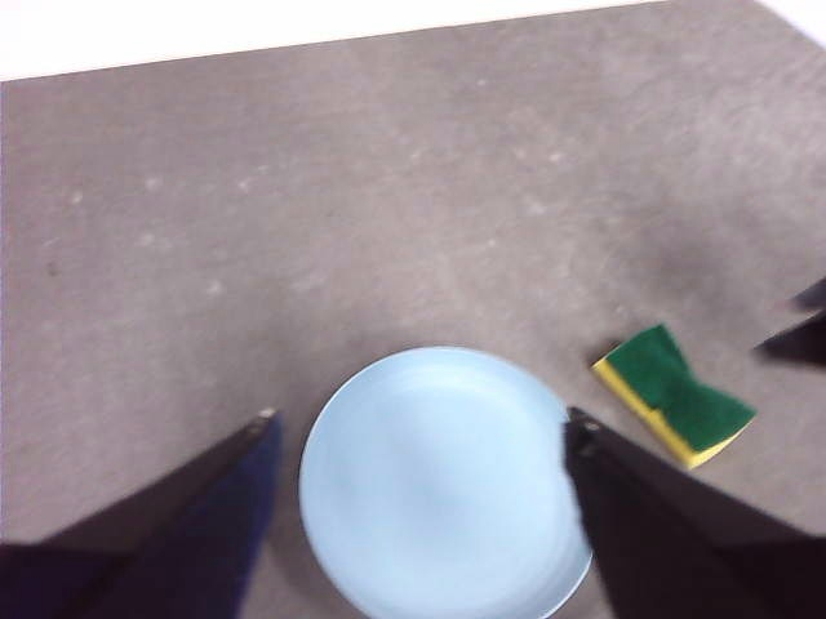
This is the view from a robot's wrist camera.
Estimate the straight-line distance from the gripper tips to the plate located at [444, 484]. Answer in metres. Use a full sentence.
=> The distance from the fingertips to the plate located at [444, 484] is 0.294 m.
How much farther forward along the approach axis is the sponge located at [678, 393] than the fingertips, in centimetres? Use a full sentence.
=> Along where the gripper points, the separation between its tips and the sponge located at [678, 393] is 27.8 cm.
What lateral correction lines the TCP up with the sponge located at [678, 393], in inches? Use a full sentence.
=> Measured left/right from the fingertips, the sponge located at [678, 393] sits 7.6 in to the right.
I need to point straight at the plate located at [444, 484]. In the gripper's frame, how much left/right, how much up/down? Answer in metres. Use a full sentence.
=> The alignment correction needed for the plate located at [444, 484] in the gripper's own frame is 0.015 m to the right and 0.186 m down.
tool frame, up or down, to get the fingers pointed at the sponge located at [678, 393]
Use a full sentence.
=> For pointing at the sponge located at [678, 393], the required vertical shift in the gripper frame is down.
